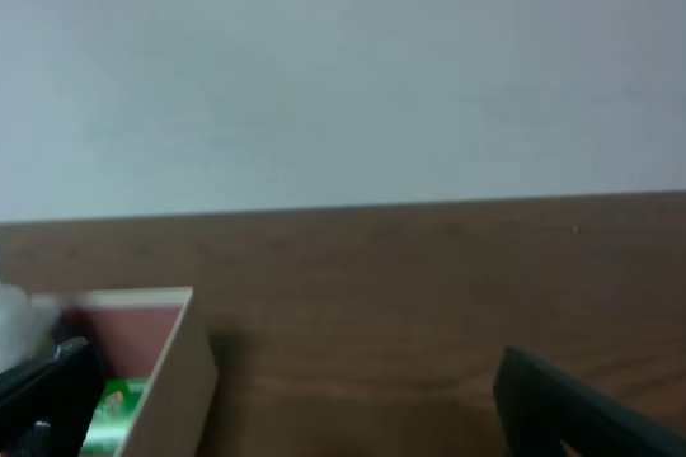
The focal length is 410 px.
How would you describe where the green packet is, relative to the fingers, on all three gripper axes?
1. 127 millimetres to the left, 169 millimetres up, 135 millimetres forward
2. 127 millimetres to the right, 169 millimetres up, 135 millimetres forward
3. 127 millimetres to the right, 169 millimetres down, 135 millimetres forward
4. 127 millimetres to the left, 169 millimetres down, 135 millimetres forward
4
